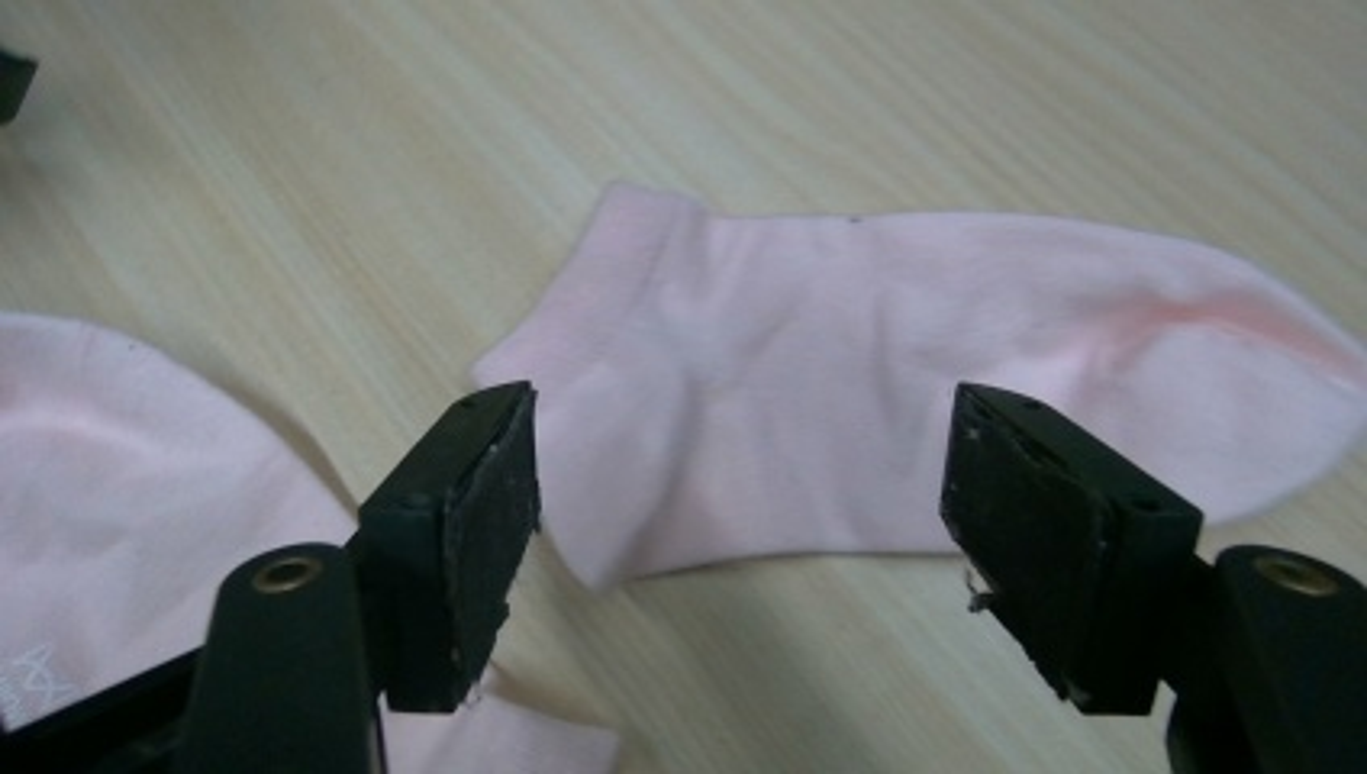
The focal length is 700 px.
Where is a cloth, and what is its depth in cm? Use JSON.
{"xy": [746, 349], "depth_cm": 16.8}
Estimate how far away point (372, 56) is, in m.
0.187
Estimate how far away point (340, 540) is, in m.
0.142
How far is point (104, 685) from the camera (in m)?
0.132
